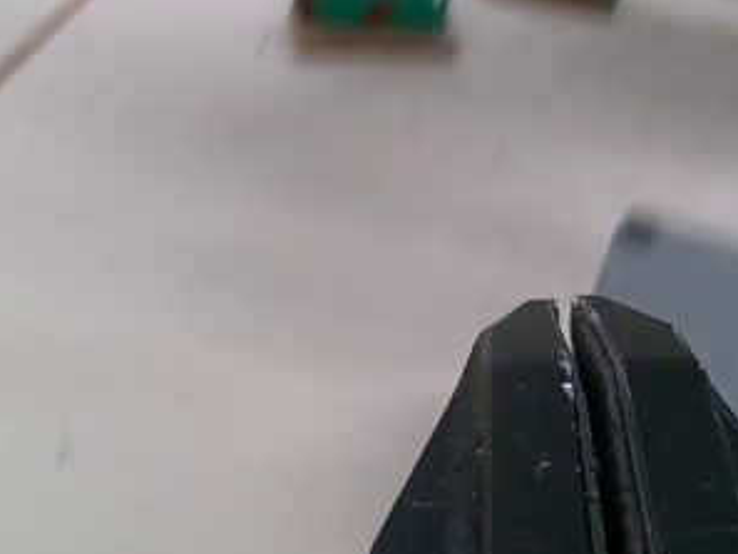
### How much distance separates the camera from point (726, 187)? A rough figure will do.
That's 26 centimeters.

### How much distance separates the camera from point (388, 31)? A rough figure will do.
That's 30 centimeters.

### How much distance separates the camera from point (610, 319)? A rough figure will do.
That's 8 centimeters.

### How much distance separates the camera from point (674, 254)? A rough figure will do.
That's 17 centimeters.

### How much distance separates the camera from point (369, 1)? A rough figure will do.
That's 30 centimeters.

